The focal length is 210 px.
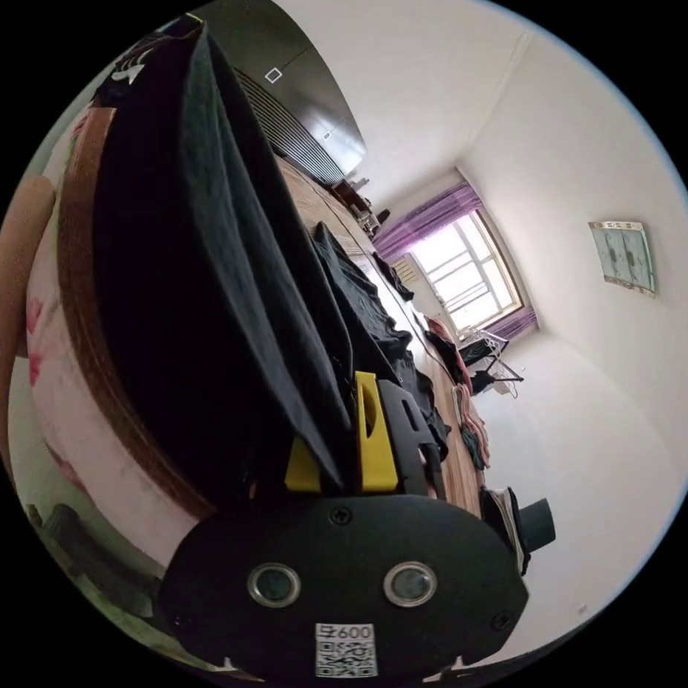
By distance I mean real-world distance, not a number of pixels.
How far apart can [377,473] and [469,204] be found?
5768 millimetres

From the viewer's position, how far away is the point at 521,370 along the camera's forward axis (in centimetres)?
385.6

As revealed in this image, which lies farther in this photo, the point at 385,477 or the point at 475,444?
the point at 475,444

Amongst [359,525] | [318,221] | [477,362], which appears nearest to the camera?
[359,525]

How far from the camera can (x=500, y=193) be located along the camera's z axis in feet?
9.158

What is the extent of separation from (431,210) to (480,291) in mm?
2381

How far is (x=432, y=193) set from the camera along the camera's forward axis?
3.895 metres

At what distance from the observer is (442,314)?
4991 millimetres

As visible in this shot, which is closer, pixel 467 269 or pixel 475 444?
pixel 475 444

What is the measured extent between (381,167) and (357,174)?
0.454m

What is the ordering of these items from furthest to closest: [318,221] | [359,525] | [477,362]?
1. [477,362]
2. [318,221]
3. [359,525]

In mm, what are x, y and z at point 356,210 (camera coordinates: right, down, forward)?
(148, -1621, 2258)

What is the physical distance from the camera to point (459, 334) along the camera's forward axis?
4.976 m

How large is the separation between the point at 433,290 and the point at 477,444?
15.088 ft

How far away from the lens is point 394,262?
15.556 feet

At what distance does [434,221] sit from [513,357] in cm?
386.6

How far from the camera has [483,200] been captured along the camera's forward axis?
350.5cm

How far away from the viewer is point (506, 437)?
9.958ft

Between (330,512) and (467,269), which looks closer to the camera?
(330,512)

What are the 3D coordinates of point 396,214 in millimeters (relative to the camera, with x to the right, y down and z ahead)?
(1235, -3041, 4296)

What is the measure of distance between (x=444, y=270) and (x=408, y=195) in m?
2.013

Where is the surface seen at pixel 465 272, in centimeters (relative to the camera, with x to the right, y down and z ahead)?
(303.4, -181.2, 455.8)

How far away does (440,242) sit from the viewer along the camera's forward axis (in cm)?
444.9
